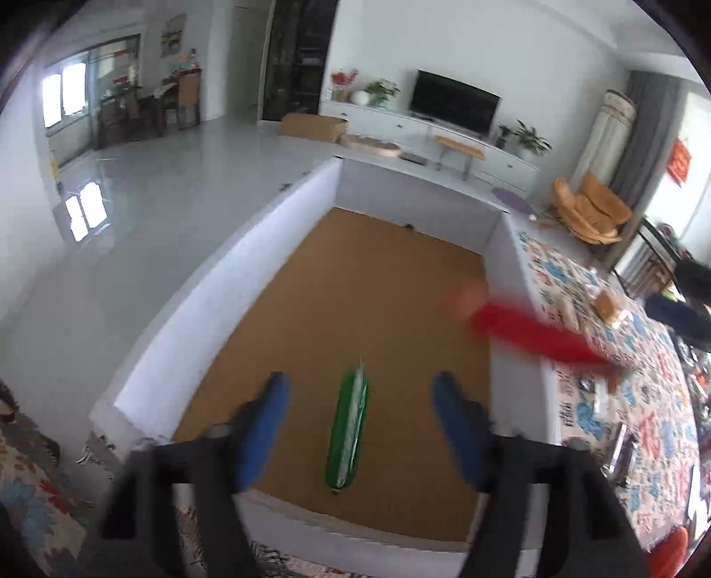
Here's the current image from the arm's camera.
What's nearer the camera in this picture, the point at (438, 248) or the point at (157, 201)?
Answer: The point at (438, 248)
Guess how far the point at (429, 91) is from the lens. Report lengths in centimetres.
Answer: 203.9 cm
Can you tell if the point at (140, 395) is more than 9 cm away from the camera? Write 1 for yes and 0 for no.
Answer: 1
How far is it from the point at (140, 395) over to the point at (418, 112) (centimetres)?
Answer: 300.2 cm
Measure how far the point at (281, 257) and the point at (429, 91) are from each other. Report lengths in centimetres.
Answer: 279.0 cm
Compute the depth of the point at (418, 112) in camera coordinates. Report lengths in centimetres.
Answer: 222.4 cm
